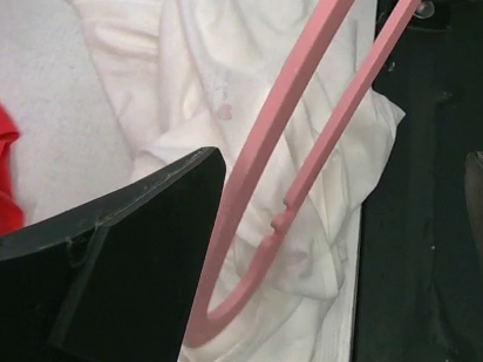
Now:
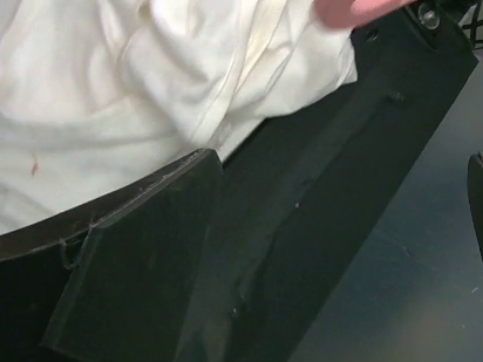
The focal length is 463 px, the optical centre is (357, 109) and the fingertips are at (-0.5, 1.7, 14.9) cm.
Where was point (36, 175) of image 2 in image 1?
out of view
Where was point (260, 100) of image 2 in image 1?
[348, 203]
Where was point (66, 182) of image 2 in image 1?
out of view
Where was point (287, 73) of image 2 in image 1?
[350, 160]
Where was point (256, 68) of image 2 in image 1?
[327, 195]
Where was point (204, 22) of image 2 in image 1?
[273, 214]
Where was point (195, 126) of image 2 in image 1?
[322, 288]
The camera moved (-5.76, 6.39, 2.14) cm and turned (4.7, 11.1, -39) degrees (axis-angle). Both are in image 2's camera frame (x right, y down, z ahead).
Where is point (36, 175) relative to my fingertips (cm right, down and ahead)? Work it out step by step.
Match in image 1: out of view, so can't triangulate
Depth by eye ≈ 23.8 cm
Right of the camera ≈ -16.7 cm
Down from the camera ≈ 3.4 cm
Offset = (right, down, depth) - fingertips = (-16.7, 3.4, 23.8) - (-0.5, 1.7, 14.9) = (-16.2, 1.7, 8.9) cm
Between the fingers? no
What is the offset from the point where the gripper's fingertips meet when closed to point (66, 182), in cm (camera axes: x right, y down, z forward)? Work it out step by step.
Match in image 1: out of view, so can't triangulate
Depth by eye ≈ 24.1 cm
Right of the camera ≈ -15.4 cm
Down from the camera ≈ 3.8 cm
Offset = (right, down, depth) - fingertips = (-15.4, 3.8, 24.1) - (-0.5, 1.7, 14.9) = (-14.9, 2.1, 9.2) cm
Between the fingers? no
